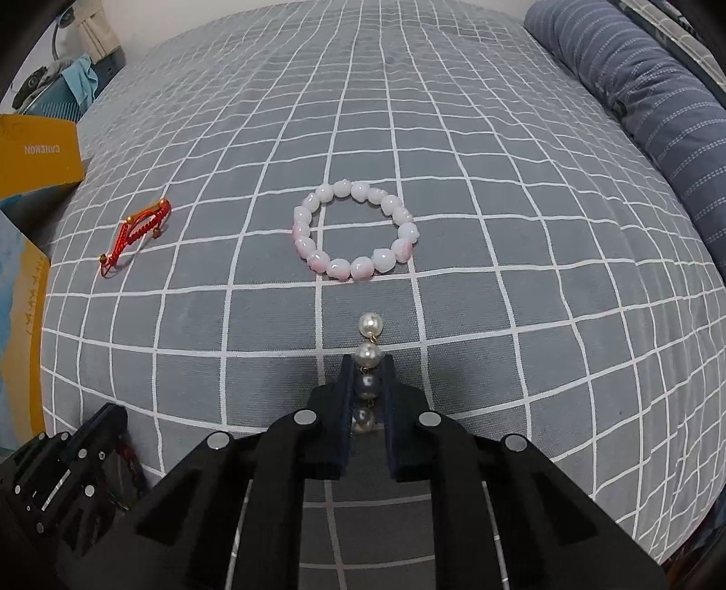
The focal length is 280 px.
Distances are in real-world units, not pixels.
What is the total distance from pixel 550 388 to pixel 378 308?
0.327 feet

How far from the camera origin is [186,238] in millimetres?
154

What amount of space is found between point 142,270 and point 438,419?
195 millimetres

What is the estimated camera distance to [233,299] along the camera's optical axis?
0.442ft

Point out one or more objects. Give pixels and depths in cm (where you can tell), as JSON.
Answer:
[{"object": "pearl strand", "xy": [369, 359]}, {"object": "gray checked bedsheet", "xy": [499, 318], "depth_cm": 13.1}, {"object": "glossy pink bead bracelet", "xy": [356, 234]}]

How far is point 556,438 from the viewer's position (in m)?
0.11

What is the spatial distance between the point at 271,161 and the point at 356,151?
0.216ft

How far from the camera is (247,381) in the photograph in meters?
0.12

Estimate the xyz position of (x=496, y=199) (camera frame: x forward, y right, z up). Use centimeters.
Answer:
(16.6, 8.5, 6.4)

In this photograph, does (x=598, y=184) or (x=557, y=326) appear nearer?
(x=557, y=326)

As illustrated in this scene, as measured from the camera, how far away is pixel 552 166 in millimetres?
190

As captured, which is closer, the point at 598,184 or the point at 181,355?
the point at 181,355

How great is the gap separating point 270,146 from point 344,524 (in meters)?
0.26

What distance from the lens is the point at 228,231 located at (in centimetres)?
15.5

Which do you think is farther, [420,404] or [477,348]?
[477,348]

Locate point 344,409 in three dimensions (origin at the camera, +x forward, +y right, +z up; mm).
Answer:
(78, -7, -34)

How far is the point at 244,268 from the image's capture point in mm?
143

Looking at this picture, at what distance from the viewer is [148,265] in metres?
0.14
